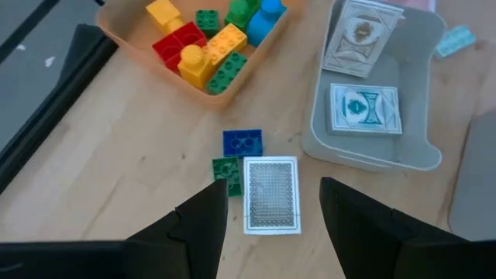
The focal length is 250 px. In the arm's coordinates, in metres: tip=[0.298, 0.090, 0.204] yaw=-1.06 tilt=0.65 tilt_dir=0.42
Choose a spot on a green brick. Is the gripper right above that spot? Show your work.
Green brick: pixel (226, 167)
Where the gripper would land: (248, 206)
Error right in the image ≈ -0.026 m
Error up in the image ≈ 0.044 m
Image right, in the arm's axes = (cos(yaw), sin(yaw)) = (cos(-1.06), sin(-1.06)) = (0.489, -0.872)
Image up, in the arm's axes = (-sin(yaw), cos(yaw)) = (0.872, 0.489)
Move = error right × image right + error up × image up = -0.026 × (0.489, -0.872) + 0.044 × (0.872, 0.489) = (0.026, 0.044) m
New position = tip + move = (0.298, 0.090) + (0.026, 0.044) = (0.324, 0.134) m
Distance to move = √(0.026² + 0.044²) = 0.051 m
Lined up (within 0.02 m)? 0.051 ≥ 0.02, so no
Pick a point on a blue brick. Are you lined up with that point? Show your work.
Blue brick: pixel (242, 142)
Where the gripper would land: (248, 206)
Error right in the image ≈ -0.007 m
Error up in the image ≈ 0.076 m
Image right, in the arm's axes = (cos(yaw), sin(yaw)) = (cos(-1.06), sin(-1.06)) = (0.489, -0.872)
Image up, in the arm's axes = (-sin(yaw), cos(yaw)) = (0.872, 0.489)
Move = error right × image right + error up × image up = -0.007 × (0.489, -0.872) + 0.076 × (0.872, 0.489) = (0.063, 0.043) m
New position = tip + move = (0.298, 0.090) + (0.063, 0.043) = (0.361, 0.133) m
Distance to move = √(0.063² + 0.043²) = 0.076 m
Lined up (within 0.02 m)? 0.076 ≥ 0.02, so no
